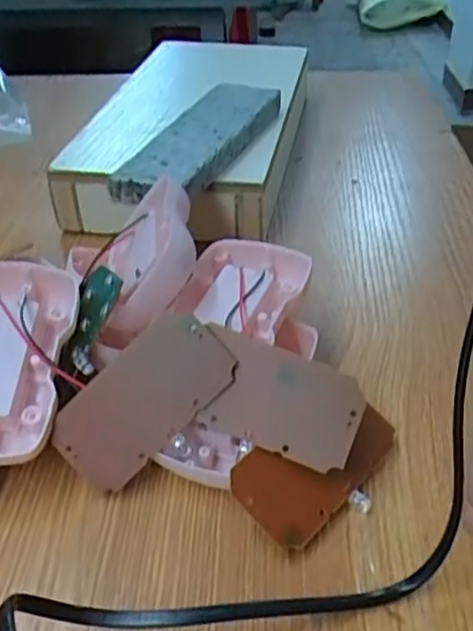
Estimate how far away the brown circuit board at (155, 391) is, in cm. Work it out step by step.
Endpoints: (70, 465), (212, 332)
Real span ~ 7.6 cm
Span in the image = sqrt((212 - 70)**2 + (465 - 332)**2) = 195 px
Focal length ~ 660 px
Depth = focal length * real span / span in the image = 660 * 7.6 / 195 = 25.7 cm
